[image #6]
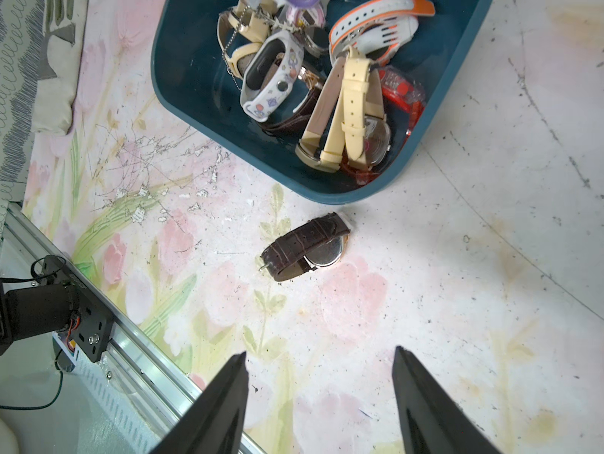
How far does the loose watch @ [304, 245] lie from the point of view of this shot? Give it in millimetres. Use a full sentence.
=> Measured from the camera, the loose watch @ [304, 245] is 171 mm away.
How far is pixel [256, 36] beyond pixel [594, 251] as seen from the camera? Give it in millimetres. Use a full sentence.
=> Depth-wise, pixel [256, 36] exceeds pixel [594, 251] by 75 mm.
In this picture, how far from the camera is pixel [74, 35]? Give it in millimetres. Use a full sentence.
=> Pixel [74, 35] appears at a camera distance of 423 mm.
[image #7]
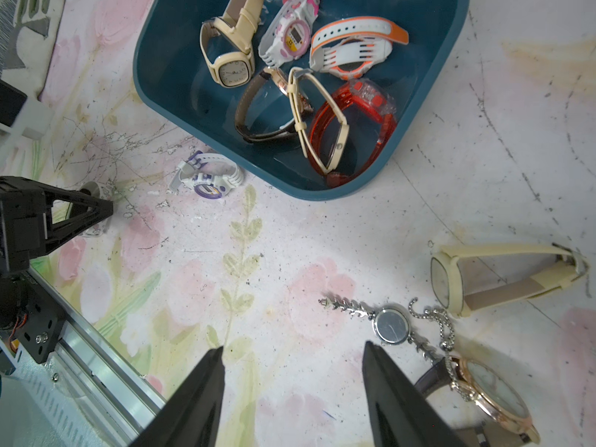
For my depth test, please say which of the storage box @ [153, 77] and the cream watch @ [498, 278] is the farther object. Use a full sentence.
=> Seen from the camera, of the storage box @ [153, 77] and the cream watch @ [498, 278] the further one is the storage box.
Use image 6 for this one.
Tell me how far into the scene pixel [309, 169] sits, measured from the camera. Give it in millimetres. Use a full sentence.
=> The depth of pixel [309, 169] is 200 mm.
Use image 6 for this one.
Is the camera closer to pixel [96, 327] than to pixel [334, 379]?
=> No.
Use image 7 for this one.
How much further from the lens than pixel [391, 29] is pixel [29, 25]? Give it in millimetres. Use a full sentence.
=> The extra depth of pixel [29, 25] over pixel [391, 29] is 217 mm.
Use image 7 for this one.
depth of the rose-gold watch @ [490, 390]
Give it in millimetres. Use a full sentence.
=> The distance between the lens and the rose-gold watch @ [490, 390] is 153 mm.
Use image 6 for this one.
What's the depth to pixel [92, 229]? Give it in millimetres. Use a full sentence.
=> Pixel [92, 229] appears at a camera distance of 402 mm.
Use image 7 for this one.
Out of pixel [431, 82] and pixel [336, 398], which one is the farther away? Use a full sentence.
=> Between pixel [431, 82] and pixel [336, 398], the one lying at greater depth is pixel [336, 398].
